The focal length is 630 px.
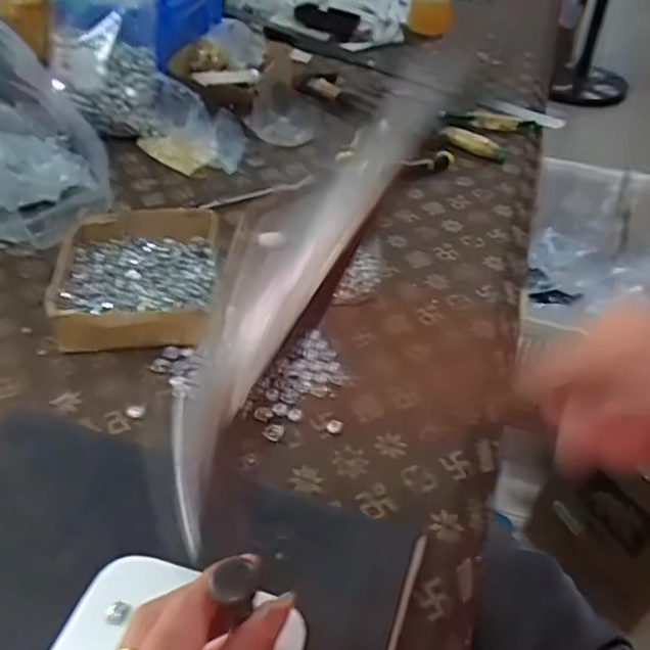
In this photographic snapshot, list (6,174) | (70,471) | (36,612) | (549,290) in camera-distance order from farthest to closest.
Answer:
(549,290) → (6,174) → (70,471) → (36,612)

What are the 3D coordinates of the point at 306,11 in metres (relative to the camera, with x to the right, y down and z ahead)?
(-0.030, -0.502, 1.010)

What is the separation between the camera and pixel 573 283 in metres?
1.542

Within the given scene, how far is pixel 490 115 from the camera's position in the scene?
2.567 feet

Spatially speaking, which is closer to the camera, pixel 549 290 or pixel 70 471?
pixel 70 471

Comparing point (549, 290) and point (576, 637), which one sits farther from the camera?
point (549, 290)

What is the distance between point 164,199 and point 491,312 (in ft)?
1.165

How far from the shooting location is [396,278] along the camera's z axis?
0.558 metres

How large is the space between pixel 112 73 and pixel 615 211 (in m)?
1.266

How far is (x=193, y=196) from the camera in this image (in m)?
0.659

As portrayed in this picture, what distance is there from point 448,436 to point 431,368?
6.4 centimetres

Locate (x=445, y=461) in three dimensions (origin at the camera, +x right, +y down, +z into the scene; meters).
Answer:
(0.081, 0.092, 0.426)

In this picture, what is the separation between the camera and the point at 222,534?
0.366 metres

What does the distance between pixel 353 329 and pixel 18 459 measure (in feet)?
0.839

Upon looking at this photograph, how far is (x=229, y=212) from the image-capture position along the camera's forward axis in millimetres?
628

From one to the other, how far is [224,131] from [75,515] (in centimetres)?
49.0

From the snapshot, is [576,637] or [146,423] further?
[576,637]

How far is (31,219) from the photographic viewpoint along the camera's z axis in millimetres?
608

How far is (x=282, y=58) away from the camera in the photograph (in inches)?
34.54

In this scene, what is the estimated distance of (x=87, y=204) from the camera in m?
0.615

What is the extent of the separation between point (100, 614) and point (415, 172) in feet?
1.710

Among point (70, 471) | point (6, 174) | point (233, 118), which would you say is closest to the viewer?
point (70, 471)

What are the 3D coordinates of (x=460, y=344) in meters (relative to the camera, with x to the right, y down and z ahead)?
(0.110, 0.016, 0.511)
